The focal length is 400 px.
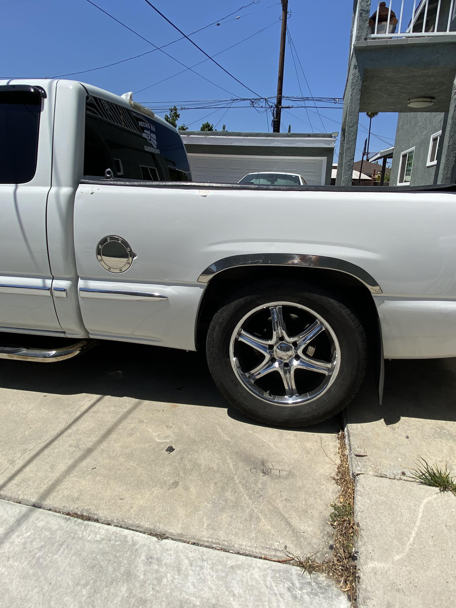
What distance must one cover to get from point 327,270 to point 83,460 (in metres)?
1.63

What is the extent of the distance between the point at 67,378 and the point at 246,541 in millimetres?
1938

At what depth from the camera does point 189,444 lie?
2.29 meters

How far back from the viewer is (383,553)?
5.08 feet

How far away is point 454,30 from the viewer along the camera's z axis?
265 inches

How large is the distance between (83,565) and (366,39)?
6403 millimetres

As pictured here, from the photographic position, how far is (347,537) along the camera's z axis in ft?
5.41

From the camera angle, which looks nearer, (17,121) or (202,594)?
(202,594)

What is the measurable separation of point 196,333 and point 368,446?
3.72 feet

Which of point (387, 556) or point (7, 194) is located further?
point (7, 194)

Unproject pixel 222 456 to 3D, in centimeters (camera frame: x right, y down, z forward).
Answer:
(-2, 79, 218)

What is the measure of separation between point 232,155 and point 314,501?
44.8ft

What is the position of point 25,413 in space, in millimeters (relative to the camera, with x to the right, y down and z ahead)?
(-1260, 673, 2680)

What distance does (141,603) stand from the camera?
4.93ft

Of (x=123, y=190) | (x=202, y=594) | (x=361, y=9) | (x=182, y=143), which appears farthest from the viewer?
(x=361, y=9)

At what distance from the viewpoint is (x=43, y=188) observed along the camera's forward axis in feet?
7.74

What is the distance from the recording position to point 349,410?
246 centimetres

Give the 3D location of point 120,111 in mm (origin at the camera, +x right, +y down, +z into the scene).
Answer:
(-768, -1391, 2811)

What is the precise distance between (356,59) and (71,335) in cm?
542

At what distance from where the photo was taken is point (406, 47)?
5114mm

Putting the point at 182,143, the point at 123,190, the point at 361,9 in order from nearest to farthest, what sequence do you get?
the point at 123,190 < the point at 182,143 < the point at 361,9

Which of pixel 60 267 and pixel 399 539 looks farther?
pixel 60 267

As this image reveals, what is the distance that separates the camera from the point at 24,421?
8.51 ft
